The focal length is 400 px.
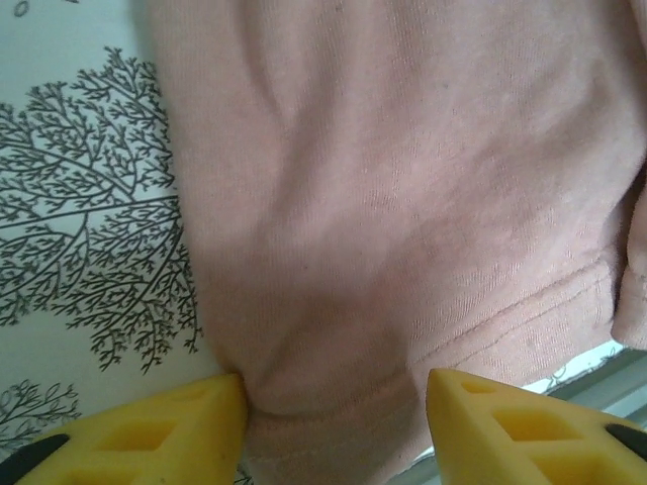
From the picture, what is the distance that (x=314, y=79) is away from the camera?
89 mm

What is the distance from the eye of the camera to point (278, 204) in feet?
0.290

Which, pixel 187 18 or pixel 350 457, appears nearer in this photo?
pixel 187 18

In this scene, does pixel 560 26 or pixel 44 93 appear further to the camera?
pixel 560 26

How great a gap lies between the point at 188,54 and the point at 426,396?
0.094 m

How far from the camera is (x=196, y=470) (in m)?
0.066

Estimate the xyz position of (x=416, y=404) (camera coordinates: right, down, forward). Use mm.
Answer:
(23, 43, 103)

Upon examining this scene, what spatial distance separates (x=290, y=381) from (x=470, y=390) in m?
0.040

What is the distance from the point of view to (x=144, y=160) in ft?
0.261

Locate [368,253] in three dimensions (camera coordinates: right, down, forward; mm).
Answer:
(10, 2, 97)

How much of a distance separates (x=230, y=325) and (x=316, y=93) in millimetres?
55

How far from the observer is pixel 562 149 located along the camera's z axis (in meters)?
0.107

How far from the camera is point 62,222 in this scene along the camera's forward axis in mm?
76

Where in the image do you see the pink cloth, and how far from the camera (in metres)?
(404, 202), 0.100 metres

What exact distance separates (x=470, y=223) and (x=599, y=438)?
0.056 m

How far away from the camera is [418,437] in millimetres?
105

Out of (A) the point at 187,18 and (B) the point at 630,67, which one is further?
(B) the point at 630,67

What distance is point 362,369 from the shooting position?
9.8cm
